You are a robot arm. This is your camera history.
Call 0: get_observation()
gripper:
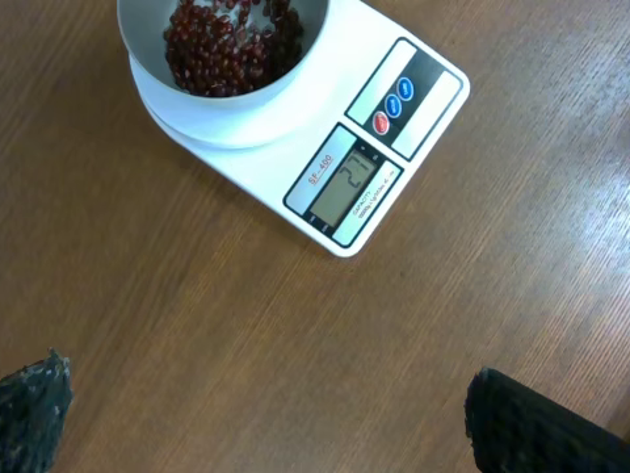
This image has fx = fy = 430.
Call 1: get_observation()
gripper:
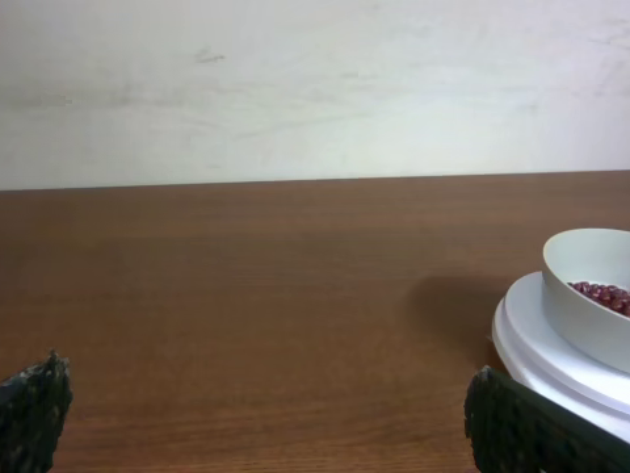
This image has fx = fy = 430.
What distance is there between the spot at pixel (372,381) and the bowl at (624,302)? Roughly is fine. around 7 inches
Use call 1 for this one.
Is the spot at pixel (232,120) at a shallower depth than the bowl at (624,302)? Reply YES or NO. NO
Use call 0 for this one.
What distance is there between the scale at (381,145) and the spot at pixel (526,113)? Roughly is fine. around 4 inches
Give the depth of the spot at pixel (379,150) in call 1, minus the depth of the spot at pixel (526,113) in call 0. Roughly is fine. 12 inches
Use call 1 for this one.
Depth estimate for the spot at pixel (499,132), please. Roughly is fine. around 25 inches
